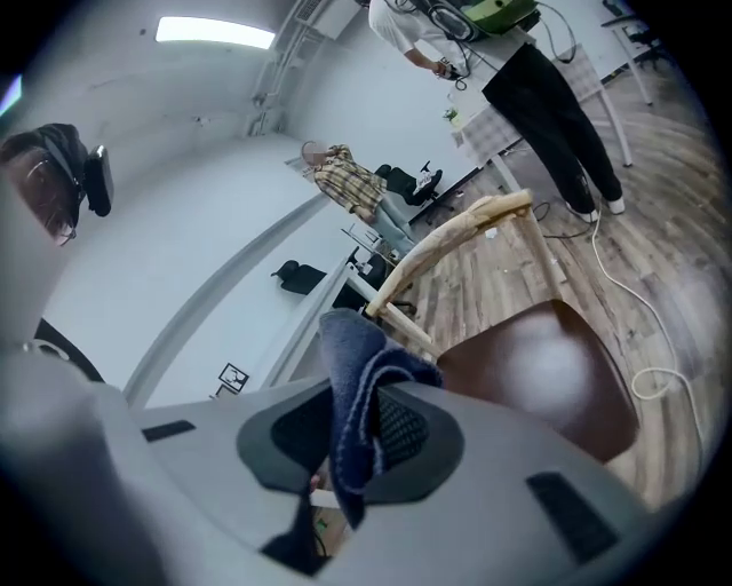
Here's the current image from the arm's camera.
Estimate the true distance between the spot at (x=268, y=149) and the spot at (x=381, y=150). [m] Format: JSON

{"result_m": 1.77}

i need the depth for the spot at (x=381, y=150)
[m] Format: JSON

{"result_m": 2.29}

Which is nearer in depth, the spot at (x=474, y=175) or the spot at (x=352, y=405)? Format: JSON

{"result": "spot at (x=352, y=405)"}

Which one's nearer, the spot at (x=440, y=401) or the spot at (x=396, y=192)? Format: JSON

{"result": "spot at (x=440, y=401)"}

Give me the depth of the spot at (x=268, y=149). [m] Format: JSON

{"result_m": 2.00}

Q: distance between the spot at (x=440, y=401) and the spot at (x=396, y=192) in m? Format: JSON

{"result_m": 2.81}

